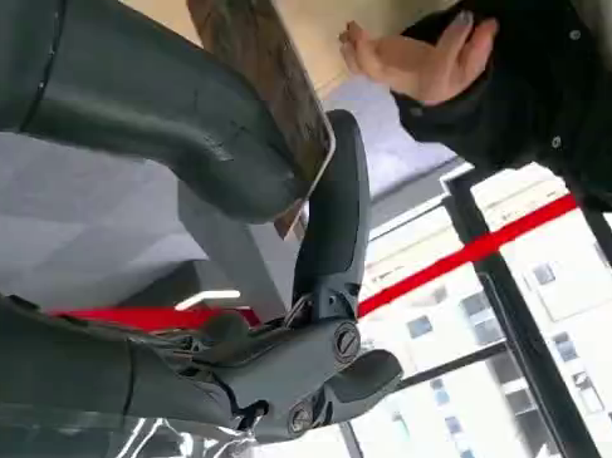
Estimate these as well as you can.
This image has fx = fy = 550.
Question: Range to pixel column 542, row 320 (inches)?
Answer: 127.7in

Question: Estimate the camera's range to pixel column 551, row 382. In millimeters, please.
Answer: 3082mm

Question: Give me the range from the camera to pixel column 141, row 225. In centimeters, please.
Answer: 261.5cm

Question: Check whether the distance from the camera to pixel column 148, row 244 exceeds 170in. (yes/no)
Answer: No

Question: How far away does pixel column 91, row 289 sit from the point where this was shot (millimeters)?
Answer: 3227mm

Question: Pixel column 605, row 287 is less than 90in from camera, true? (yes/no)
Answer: No

